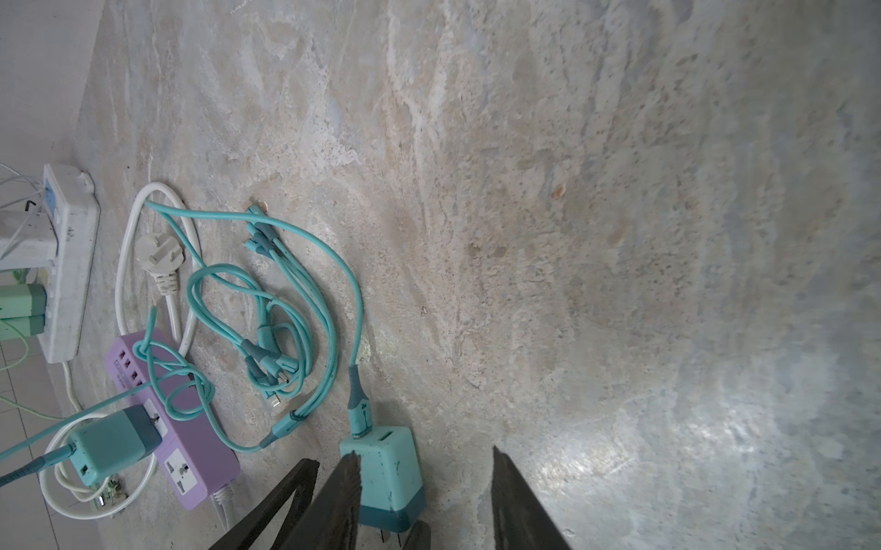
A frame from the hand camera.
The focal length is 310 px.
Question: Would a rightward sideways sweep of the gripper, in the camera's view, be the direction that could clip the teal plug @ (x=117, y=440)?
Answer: no

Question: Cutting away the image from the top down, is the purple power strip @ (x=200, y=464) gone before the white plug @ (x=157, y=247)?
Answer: no

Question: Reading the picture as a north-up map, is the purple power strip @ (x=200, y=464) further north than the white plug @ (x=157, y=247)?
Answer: no

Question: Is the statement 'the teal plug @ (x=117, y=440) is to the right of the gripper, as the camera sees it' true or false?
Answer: false

